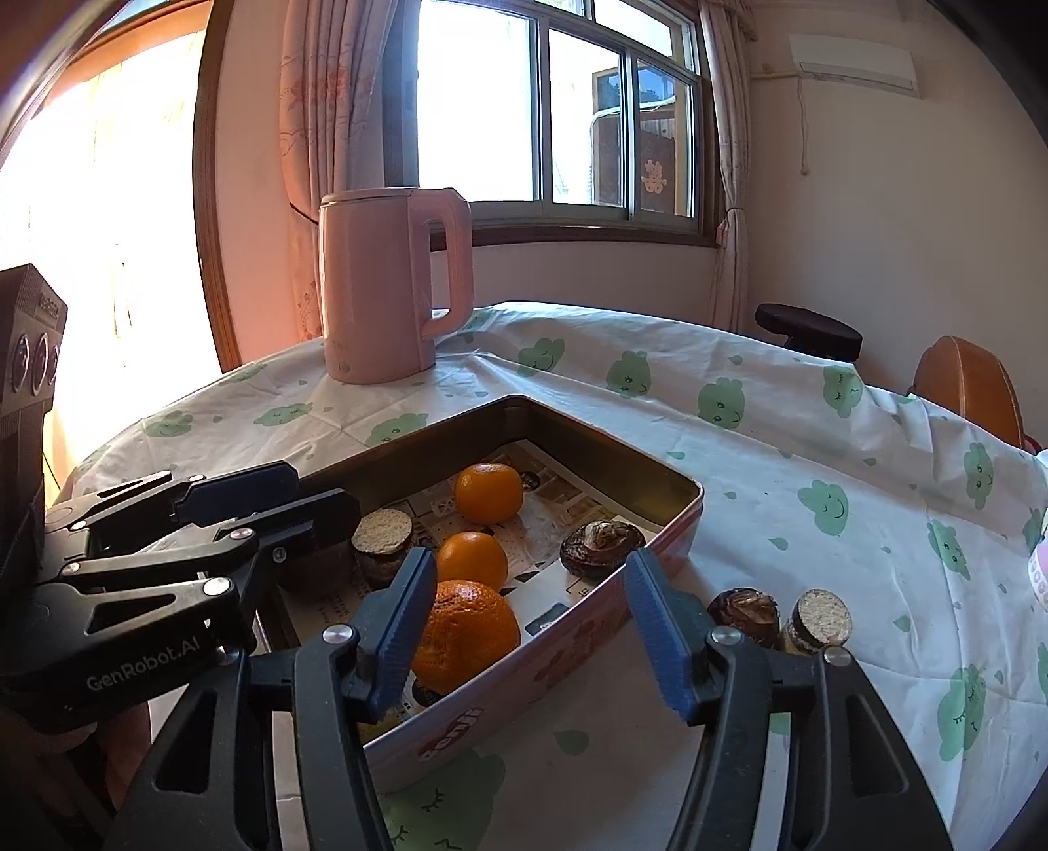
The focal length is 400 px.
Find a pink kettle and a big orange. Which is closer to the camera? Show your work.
Pink kettle: at (376, 290), depth ~ 37.4 cm
Big orange: at (489, 491), depth ~ 21.5 cm
Comparison: 21.5 < 37.4
Closer: big orange
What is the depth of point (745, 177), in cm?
158.9
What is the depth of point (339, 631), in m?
0.07
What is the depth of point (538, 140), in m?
1.15
